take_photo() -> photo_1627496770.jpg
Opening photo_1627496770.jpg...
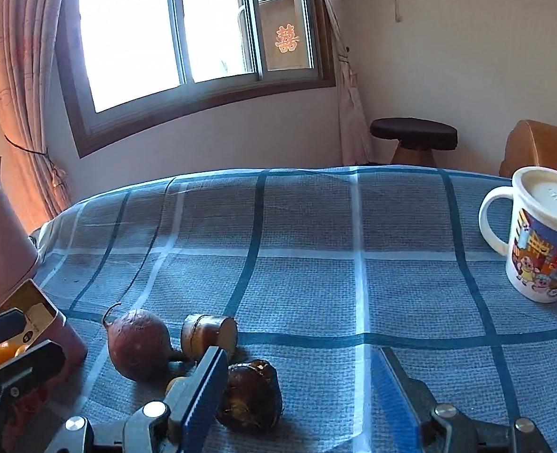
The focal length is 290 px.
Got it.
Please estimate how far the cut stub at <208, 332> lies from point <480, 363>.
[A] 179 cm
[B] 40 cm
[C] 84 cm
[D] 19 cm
[D]
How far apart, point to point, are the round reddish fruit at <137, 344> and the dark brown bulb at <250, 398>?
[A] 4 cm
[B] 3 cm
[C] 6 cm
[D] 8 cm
[D]
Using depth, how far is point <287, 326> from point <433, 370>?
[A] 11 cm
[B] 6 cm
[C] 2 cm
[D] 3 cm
[A]
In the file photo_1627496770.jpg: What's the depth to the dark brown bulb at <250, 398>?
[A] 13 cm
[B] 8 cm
[A]
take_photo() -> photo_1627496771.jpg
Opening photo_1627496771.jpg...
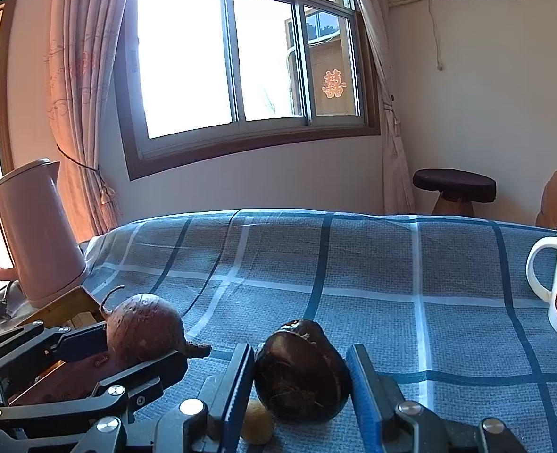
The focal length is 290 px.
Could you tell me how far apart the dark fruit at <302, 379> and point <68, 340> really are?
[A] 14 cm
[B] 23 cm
[A]
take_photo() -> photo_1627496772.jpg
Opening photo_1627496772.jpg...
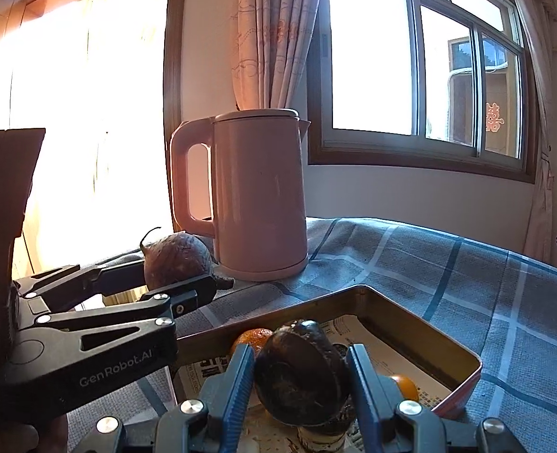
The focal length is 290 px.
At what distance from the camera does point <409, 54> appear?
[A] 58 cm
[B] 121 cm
[B]
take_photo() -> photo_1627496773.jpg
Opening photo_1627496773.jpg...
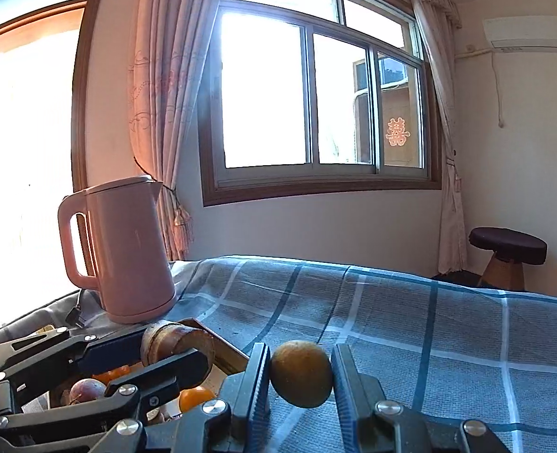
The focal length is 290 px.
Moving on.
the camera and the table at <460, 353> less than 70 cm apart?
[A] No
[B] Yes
[B]
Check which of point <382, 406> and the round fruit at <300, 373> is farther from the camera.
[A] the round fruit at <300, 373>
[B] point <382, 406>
[A]
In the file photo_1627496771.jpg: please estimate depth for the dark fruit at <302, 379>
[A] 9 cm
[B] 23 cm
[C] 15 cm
[A]
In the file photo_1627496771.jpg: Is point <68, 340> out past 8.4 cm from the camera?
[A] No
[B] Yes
[B]
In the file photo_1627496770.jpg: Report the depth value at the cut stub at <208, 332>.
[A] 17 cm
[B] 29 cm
[A]
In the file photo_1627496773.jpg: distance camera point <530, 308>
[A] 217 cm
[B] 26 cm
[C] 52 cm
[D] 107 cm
[B]
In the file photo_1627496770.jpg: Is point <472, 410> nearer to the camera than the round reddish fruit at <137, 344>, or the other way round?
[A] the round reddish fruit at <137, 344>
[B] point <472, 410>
[B]
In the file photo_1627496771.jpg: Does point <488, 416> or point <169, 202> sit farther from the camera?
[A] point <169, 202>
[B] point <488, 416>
[A]
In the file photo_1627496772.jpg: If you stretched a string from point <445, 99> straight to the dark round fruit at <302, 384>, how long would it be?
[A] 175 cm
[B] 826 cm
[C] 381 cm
[A]
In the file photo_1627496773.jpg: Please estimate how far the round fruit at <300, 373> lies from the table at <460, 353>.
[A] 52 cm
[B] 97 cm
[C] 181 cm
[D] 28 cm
[D]
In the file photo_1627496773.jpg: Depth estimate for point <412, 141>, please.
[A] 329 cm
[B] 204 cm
[B]
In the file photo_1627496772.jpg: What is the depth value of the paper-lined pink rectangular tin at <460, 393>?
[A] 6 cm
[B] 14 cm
[B]
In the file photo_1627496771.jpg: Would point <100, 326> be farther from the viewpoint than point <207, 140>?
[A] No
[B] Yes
[A]
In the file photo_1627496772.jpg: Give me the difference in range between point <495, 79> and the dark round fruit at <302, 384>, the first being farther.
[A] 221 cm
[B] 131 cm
[B]
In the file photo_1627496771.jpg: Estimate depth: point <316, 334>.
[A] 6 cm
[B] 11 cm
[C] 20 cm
[B]
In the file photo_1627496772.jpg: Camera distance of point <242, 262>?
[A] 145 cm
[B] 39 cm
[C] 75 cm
[B]
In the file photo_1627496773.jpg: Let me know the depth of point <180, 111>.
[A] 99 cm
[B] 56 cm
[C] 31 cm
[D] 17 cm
[A]
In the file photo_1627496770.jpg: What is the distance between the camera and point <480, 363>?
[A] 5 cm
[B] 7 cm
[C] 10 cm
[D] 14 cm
[D]
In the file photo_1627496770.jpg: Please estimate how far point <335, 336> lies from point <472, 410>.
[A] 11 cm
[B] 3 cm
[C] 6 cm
[A]
